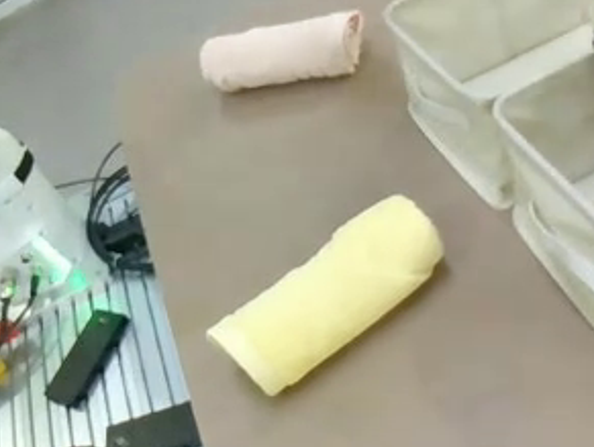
How far does the camera sit from the surface at column 282, row 231? -> 81.4 centimeters
Less than 170 centimeters between the lens and the surface at column 54, row 401? True or false? -> true
How much is the distance from the surface at column 527, row 211 to the surface at column 54, row 401? -> 65.8 centimeters
